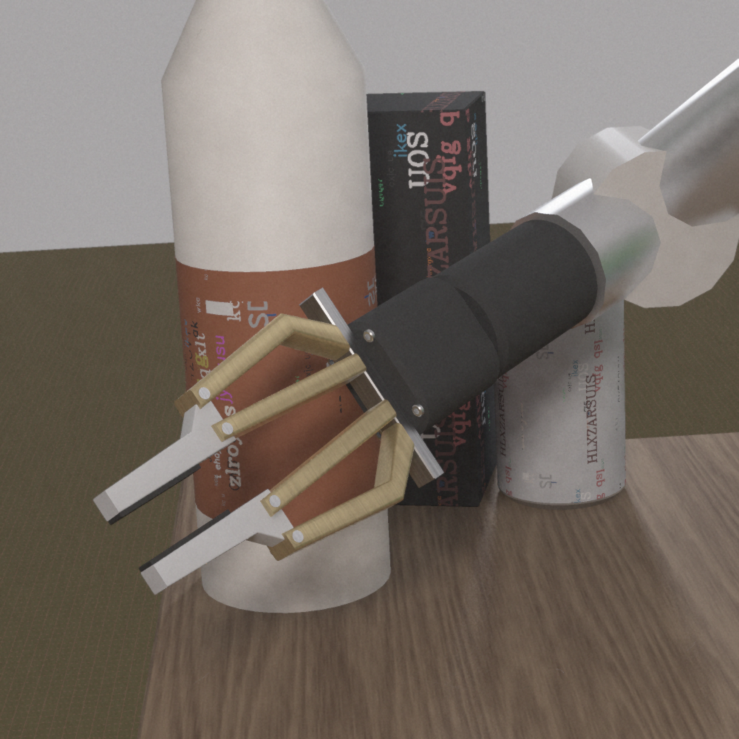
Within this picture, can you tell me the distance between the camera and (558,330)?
2.462 ft

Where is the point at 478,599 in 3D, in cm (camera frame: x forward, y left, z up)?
(80.3, -4.9, -10.2)

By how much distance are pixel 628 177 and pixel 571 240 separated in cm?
4.6

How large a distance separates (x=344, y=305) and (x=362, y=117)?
81mm

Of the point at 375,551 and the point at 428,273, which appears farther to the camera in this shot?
the point at 428,273

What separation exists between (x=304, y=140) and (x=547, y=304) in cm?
12.1

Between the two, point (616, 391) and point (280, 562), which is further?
point (616, 391)

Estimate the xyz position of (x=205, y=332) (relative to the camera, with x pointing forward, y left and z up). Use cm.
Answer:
(77.7, 7.0, 1.6)

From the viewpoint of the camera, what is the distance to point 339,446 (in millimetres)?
670

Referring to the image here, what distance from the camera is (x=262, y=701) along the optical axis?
0.716 metres

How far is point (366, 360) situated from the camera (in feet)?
2.280

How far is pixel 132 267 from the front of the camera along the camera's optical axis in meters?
5.023

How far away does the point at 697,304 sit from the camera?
4.296 metres

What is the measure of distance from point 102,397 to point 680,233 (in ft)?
10.118

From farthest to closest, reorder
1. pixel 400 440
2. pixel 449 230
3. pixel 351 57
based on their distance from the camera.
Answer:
pixel 449 230, pixel 351 57, pixel 400 440

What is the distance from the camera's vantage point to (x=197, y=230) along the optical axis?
76.5cm

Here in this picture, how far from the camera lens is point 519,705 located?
70.2 cm

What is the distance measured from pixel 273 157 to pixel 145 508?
2415mm

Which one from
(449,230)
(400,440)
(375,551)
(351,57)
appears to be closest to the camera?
(400,440)

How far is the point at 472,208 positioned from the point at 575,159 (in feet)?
0.228

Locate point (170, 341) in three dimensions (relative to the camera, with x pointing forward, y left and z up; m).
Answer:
(4.206, 0.464, 0.065)

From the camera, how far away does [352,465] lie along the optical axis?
793 millimetres

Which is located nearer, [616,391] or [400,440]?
[400,440]
